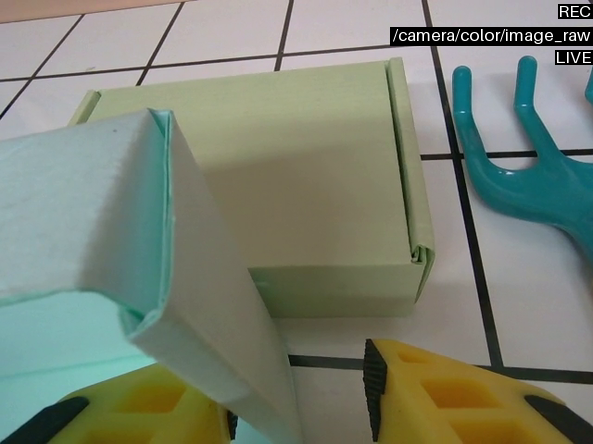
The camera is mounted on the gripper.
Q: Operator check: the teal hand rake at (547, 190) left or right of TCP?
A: right
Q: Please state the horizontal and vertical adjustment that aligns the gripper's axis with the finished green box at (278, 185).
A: 0.9 cm left, 2.7 cm up
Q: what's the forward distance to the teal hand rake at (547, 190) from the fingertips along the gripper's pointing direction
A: 7.4 cm
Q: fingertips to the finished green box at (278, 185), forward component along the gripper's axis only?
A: 5.4 cm
